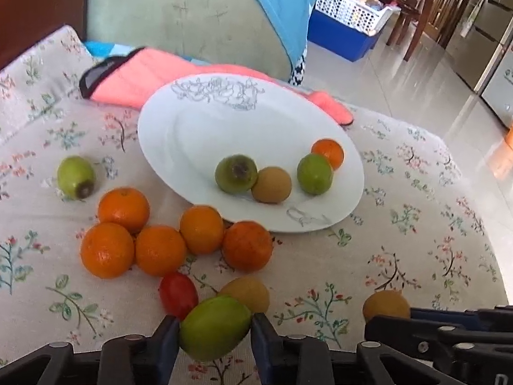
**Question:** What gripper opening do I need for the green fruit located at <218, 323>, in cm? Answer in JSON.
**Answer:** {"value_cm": 3.1}

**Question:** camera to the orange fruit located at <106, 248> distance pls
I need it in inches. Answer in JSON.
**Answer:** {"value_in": 7.3}

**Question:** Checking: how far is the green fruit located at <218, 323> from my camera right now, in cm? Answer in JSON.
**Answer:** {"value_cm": 13.9}

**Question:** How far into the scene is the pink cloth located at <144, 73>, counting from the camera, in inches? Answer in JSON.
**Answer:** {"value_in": 12.1}

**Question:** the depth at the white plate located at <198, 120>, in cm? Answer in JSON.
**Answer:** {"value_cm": 29.9}

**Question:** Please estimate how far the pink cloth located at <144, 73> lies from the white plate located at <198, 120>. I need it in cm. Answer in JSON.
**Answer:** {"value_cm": 8.0}

